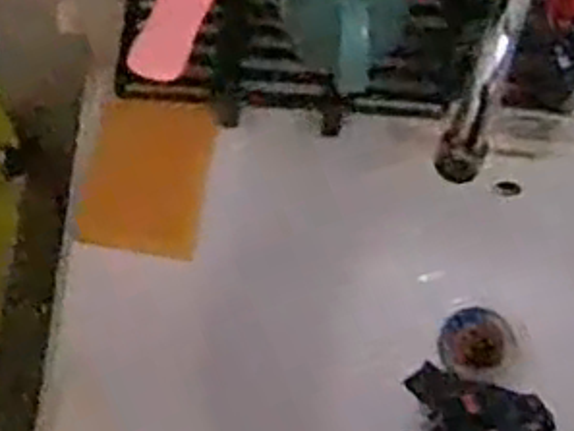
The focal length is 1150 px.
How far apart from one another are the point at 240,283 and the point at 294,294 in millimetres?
41

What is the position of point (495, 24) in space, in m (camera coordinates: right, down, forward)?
(0.099, -0.092, 0.557)

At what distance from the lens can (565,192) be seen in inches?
31.31

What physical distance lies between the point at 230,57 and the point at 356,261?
7.09 inches

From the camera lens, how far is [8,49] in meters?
0.772

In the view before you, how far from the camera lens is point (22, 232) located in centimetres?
77.2

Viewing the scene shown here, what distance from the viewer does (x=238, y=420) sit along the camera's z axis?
77.2cm

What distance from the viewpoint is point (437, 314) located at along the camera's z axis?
2.694 ft

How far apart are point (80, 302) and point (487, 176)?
0.949 feet

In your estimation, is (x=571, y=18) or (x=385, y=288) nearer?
(x=571, y=18)

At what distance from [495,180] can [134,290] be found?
0.257 meters

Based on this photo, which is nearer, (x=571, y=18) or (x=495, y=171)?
(x=571, y=18)

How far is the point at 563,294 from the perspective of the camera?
2.659ft

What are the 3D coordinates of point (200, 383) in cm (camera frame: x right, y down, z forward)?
(-5.8, 11.0, 76.3)

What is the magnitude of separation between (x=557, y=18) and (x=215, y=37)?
210 mm

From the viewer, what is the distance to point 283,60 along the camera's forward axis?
71.7 centimetres

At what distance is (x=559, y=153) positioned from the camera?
0.788 m

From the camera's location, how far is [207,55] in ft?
2.346

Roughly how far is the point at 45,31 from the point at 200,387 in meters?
0.266

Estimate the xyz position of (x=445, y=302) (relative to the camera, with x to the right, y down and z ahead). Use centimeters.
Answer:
(10.9, 6.0, 82.0)
